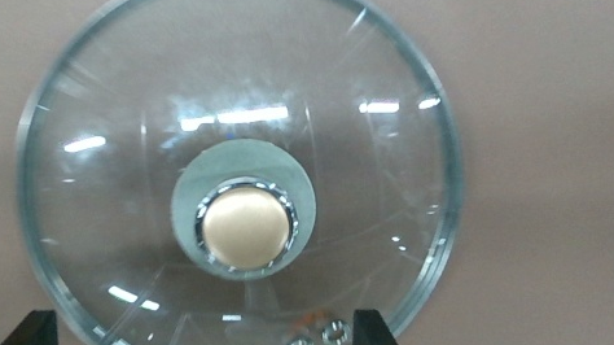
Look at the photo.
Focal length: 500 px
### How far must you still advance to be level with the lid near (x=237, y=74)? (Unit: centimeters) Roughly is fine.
11 centimeters.

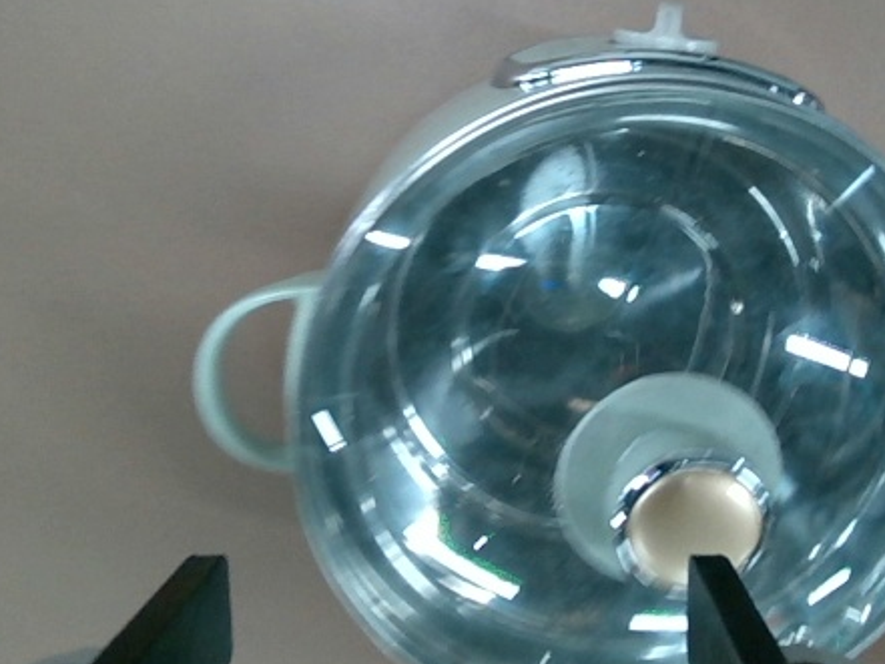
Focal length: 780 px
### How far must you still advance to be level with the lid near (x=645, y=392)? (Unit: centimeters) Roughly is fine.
6 centimeters.

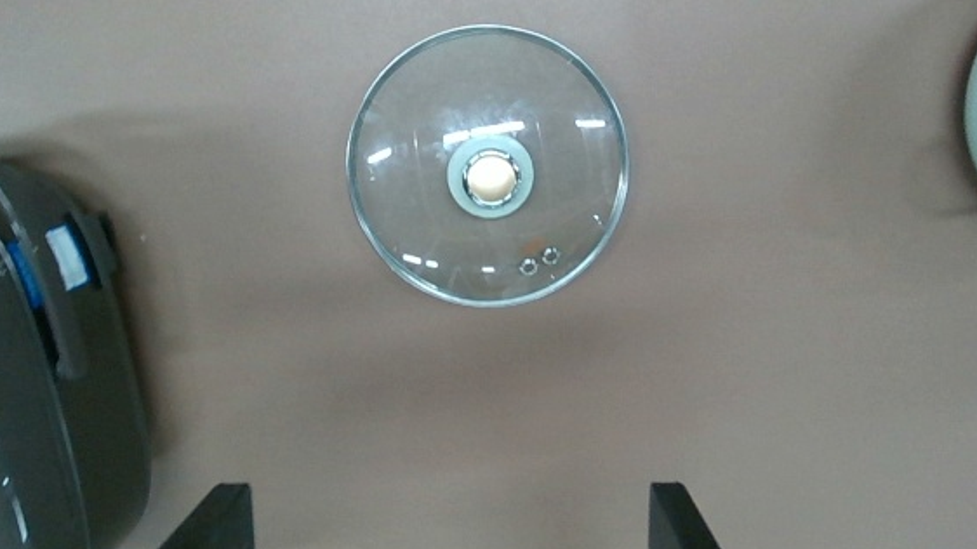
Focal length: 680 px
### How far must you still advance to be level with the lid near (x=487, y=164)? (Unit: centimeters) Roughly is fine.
40 centimeters.

